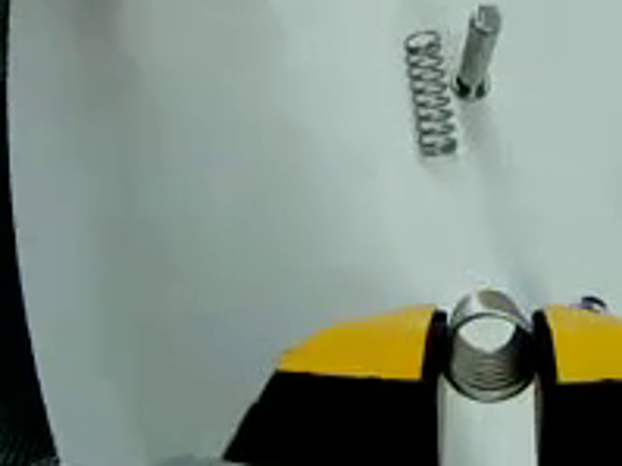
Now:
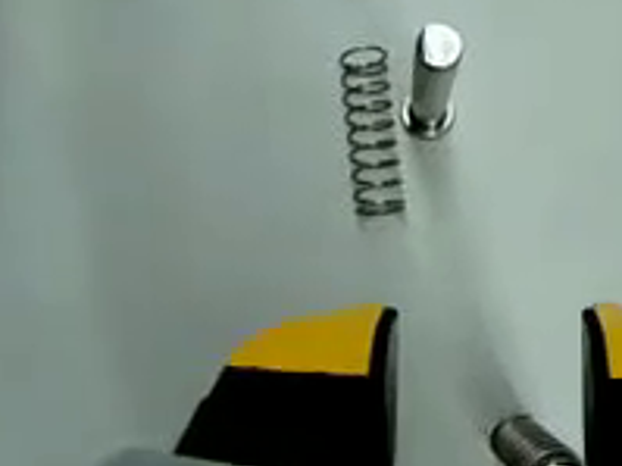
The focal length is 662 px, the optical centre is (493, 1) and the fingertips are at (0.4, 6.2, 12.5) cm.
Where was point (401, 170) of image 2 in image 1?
[456, 135]
